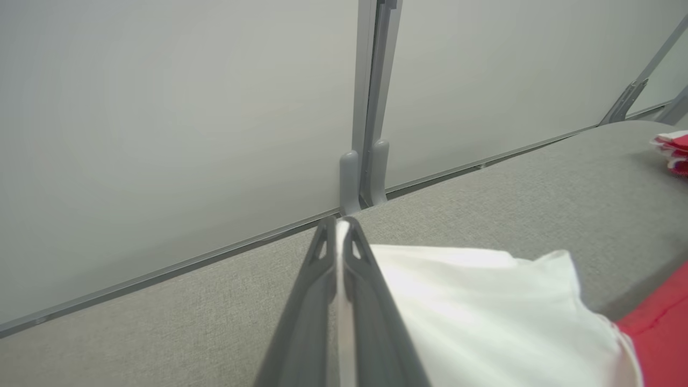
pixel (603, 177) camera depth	29.7cm.
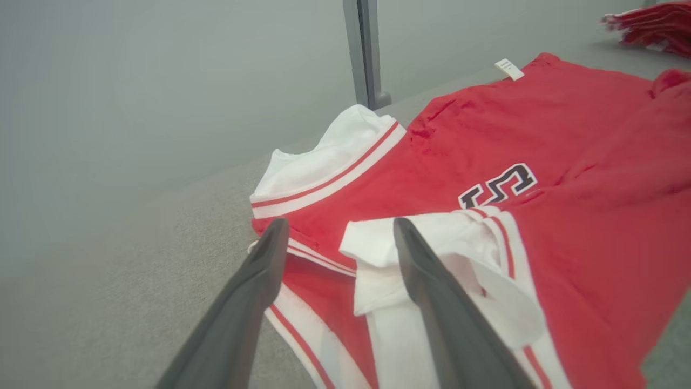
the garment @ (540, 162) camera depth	19.4cm.
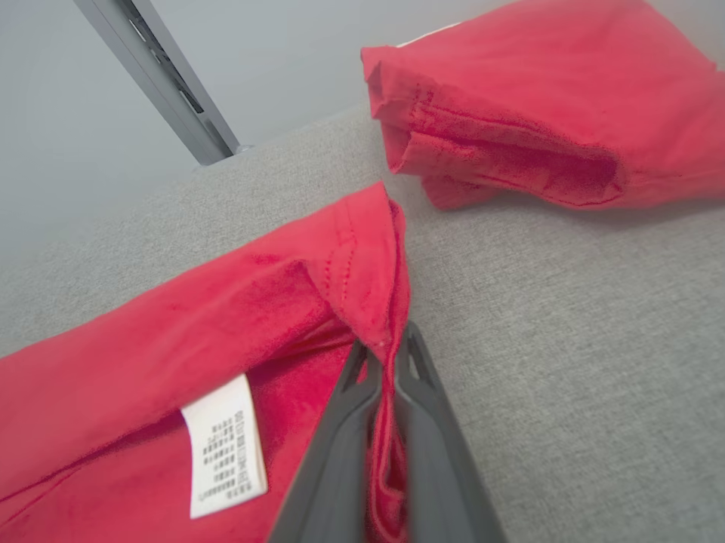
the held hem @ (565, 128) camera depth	12.3cm.
